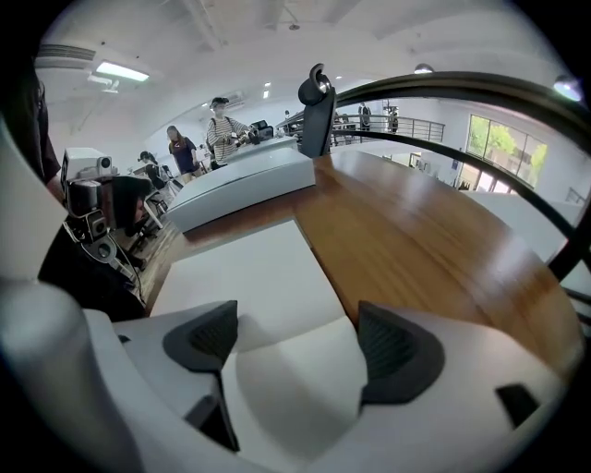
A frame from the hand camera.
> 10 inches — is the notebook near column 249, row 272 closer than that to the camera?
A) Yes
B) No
A)
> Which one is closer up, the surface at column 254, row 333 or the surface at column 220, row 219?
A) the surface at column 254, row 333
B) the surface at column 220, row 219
A)
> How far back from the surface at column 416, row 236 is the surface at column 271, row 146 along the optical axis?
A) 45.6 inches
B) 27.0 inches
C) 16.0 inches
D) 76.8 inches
A)
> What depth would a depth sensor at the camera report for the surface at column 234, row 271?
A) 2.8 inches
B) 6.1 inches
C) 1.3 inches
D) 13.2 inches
B)
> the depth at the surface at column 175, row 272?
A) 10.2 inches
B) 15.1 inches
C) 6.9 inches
C)
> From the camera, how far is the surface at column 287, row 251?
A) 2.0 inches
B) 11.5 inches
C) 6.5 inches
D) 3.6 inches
C)
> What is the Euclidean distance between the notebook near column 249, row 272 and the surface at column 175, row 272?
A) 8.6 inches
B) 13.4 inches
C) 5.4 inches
C)
